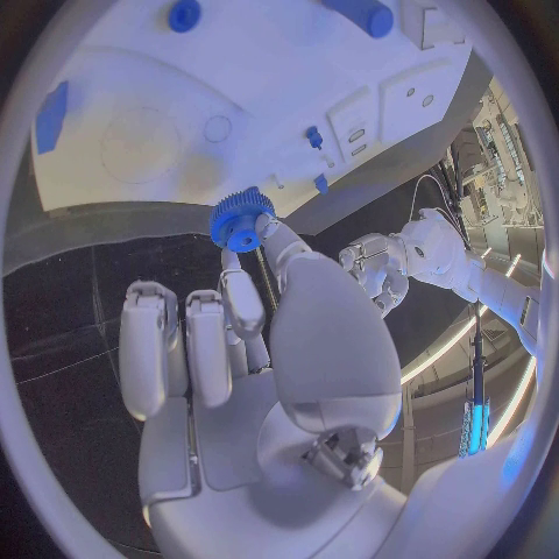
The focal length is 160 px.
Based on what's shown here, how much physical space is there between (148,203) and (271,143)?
0.14m

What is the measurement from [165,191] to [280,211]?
0.766 ft

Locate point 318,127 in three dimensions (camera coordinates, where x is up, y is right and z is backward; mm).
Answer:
(135, 48, -139)

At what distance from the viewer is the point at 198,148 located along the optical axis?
0.355 ft

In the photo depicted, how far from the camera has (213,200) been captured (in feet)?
0.62

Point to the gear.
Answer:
(241, 218)

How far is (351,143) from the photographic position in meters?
0.17

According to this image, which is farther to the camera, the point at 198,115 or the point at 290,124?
the point at 290,124

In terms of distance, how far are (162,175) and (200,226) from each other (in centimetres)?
12.3

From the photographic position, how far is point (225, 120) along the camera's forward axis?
9.7 centimetres

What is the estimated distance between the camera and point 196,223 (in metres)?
0.22

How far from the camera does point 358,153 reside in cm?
19.4

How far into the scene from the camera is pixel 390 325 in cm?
89.7

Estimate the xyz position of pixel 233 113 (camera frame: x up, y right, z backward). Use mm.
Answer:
(104, -32, -94)

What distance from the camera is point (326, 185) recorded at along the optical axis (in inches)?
9.51

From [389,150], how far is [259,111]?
279 millimetres

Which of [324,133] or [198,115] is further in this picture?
[324,133]

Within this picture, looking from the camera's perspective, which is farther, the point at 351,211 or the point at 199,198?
the point at 351,211
